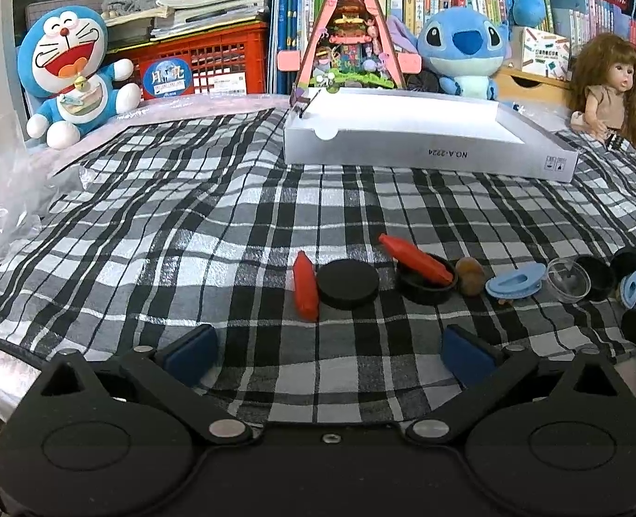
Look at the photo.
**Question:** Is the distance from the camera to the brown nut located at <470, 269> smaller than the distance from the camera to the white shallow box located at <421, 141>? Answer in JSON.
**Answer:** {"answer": true}

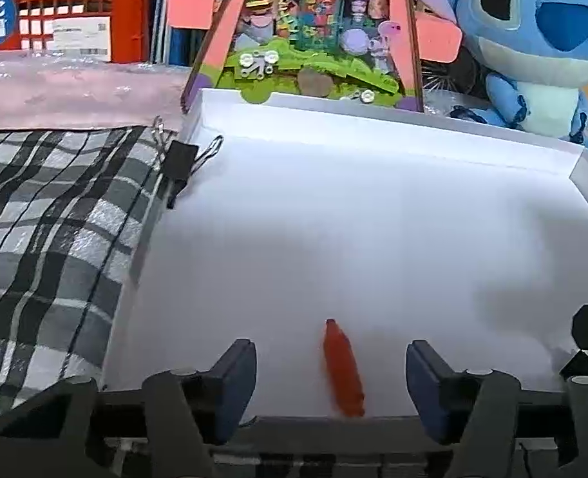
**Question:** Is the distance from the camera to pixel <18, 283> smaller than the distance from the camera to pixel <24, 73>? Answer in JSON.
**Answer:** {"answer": true}

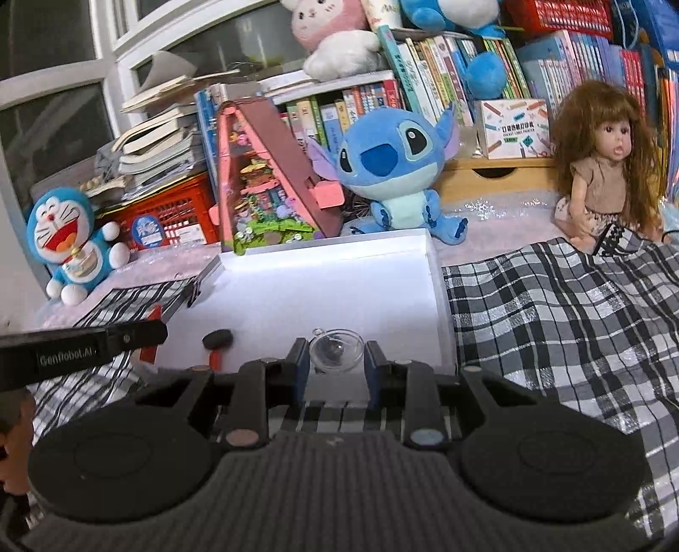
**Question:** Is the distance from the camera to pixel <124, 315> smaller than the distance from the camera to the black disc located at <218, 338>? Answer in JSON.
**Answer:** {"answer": false}

